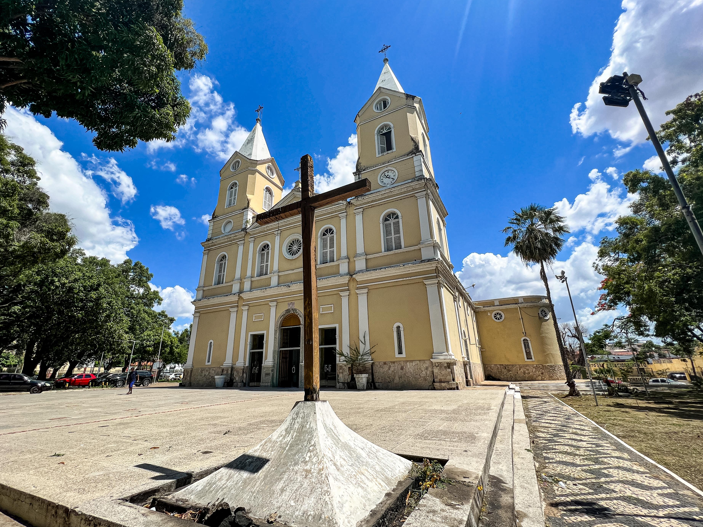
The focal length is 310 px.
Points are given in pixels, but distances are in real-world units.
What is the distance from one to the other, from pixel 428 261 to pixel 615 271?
8.27 m

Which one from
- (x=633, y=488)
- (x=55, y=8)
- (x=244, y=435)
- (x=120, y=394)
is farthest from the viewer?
(x=120, y=394)

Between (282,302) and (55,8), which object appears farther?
(282,302)

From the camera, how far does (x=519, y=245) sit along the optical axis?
16622mm

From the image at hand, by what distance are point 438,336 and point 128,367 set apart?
4080 centimetres

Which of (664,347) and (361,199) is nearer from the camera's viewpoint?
(361,199)

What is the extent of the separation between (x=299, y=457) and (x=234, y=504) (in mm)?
454

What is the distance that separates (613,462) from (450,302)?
11.7 meters

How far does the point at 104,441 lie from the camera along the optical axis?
149 inches

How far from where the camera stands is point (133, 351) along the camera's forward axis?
3283 centimetres

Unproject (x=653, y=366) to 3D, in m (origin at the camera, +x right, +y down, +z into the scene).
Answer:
(34.03, 11.56, 36.60)

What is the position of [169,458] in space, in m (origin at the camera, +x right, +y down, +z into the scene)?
(-1.80, 1.90, 3.08)

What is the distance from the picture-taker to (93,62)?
17.1 ft

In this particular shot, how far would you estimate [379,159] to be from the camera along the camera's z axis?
1708 cm

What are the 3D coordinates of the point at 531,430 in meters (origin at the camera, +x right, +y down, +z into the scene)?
(3.34, 3.11, 6.02)

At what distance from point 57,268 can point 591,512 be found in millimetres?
27967

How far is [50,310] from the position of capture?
66.7 feet

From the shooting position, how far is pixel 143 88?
19.4ft

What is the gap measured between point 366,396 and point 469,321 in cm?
1338

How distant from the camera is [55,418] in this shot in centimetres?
607

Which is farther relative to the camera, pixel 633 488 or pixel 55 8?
pixel 55 8

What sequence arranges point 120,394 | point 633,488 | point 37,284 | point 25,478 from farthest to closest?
point 37,284, point 120,394, point 633,488, point 25,478

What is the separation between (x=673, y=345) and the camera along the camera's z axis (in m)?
18.6
